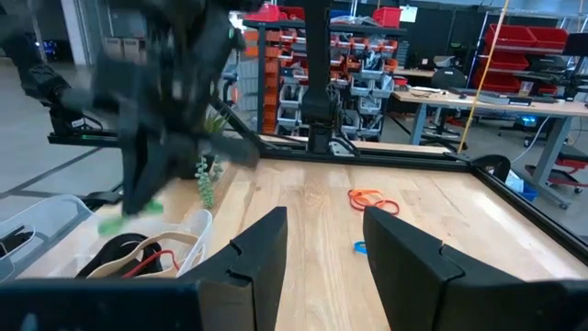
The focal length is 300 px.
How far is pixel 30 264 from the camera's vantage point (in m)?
0.342

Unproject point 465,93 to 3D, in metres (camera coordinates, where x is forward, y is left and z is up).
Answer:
(2.398, -1.378, 0.598)

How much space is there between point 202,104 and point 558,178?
3236mm

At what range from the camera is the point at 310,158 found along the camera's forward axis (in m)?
0.686

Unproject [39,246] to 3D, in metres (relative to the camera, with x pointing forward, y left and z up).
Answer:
(0.367, 0.319, -0.099)

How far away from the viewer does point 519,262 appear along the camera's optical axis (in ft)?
1.327

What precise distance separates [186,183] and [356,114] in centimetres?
180.9

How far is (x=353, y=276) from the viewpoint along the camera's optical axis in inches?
14.18

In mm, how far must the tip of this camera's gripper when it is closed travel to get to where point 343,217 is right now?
383

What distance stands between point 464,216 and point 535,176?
2.613 metres

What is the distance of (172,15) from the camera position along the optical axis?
23.2 centimetres

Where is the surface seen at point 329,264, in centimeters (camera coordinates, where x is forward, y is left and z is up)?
(37.8, -4.3, -12.4)

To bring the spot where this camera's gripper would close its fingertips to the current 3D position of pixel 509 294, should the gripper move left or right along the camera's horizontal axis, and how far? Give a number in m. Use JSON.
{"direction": "right", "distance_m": 0.020}

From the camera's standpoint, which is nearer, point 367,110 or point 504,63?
point 367,110

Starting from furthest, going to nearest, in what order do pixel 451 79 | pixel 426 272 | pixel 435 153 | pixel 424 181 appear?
pixel 451 79 → pixel 435 153 → pixel 424 181 → pixel 426 272

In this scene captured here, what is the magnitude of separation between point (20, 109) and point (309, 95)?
4593mm

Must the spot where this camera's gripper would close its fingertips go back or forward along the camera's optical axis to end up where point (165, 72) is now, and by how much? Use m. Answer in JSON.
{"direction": "forward", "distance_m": 0.111}

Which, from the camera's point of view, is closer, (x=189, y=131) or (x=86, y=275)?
(x=189, y=131)

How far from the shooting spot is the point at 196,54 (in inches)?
9.83

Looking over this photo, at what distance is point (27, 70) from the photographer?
0.584 m

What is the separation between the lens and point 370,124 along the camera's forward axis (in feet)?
7.281

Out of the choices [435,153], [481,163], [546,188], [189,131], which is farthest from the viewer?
[546,188]

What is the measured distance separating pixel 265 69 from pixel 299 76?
0.423m

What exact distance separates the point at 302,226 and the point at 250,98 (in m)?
2.291

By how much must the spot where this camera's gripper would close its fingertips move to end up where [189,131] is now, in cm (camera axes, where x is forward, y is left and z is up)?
(14.2, 10.0, 4.9)

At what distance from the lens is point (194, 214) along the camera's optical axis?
456 mm

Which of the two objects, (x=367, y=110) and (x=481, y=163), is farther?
(x=367, y=110)
